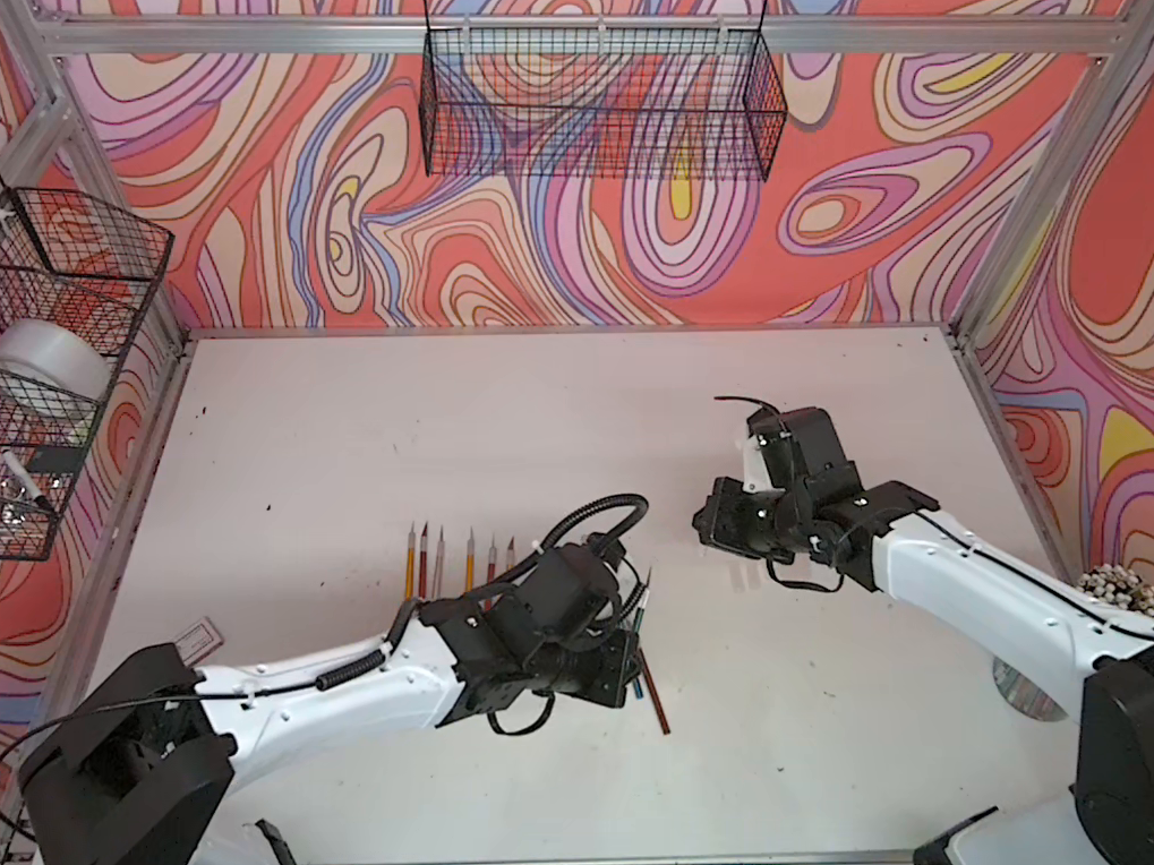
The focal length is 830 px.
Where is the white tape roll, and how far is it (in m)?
(36, 361), 0.754 m
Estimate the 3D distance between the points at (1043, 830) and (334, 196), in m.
0.990
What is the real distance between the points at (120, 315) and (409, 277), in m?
0.456
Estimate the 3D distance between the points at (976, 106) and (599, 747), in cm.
87.2
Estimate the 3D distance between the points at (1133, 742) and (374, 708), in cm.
42.2
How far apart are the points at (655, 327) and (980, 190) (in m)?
0.468
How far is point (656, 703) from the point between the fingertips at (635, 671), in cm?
9.0
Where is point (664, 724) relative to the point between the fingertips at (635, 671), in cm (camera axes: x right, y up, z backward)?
3.6, -7.1, -5.3
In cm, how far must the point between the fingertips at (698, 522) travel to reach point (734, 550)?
10.0
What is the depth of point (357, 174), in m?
1.077
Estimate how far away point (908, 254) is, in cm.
118.4
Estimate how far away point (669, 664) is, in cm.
90.7
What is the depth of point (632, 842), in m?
0.800
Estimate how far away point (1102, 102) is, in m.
0.963
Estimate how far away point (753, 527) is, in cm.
76.8
